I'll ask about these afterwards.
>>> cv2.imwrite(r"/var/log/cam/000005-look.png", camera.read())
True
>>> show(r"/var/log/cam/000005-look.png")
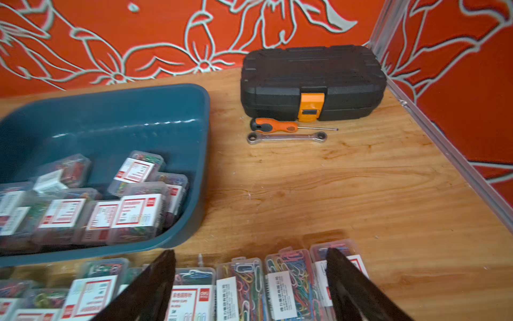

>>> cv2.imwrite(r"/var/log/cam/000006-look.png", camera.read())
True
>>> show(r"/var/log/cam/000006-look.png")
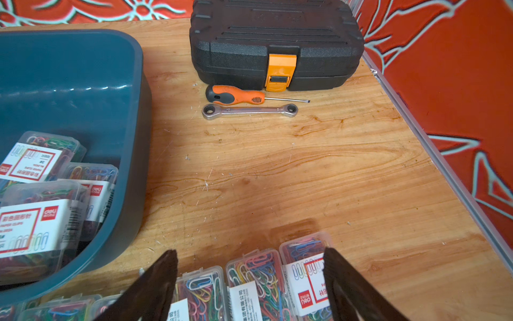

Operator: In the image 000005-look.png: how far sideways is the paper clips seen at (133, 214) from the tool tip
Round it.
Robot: Left 5 inches
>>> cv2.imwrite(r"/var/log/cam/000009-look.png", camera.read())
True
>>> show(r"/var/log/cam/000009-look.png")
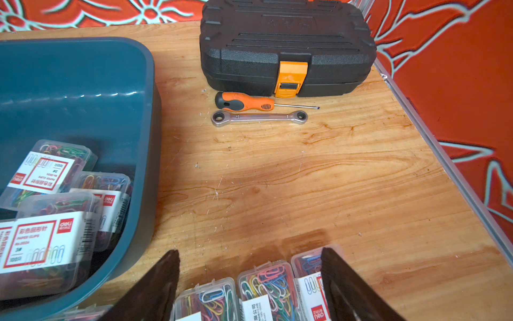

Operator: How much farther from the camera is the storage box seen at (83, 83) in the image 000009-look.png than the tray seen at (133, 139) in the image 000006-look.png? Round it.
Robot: 3 inches
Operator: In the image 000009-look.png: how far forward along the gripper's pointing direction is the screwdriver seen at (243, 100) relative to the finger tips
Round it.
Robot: 8 inches
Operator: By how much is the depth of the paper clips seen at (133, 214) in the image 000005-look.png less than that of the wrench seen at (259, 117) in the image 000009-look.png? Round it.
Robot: 2 inches
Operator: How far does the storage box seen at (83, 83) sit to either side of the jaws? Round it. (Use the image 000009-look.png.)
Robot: Left 9 inches
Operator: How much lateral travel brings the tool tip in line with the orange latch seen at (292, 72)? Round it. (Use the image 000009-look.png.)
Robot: Right 2 inches
